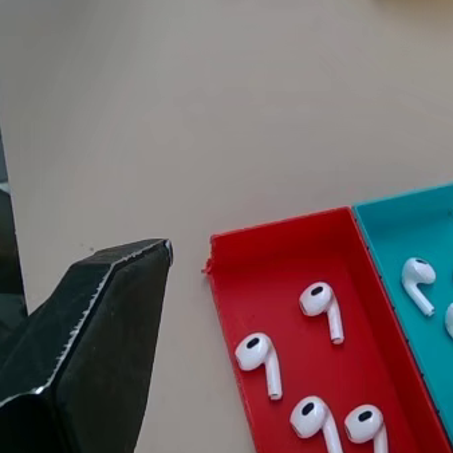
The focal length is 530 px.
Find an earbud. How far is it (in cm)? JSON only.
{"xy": [310, 417], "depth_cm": 22.9}
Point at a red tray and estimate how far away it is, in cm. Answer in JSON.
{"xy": [262, 266], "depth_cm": 26.9}
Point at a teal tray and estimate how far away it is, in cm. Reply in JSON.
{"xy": [417, 223], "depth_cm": 29.3}
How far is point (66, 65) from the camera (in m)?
0.33
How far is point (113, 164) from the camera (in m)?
0.29
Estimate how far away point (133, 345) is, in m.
0.08
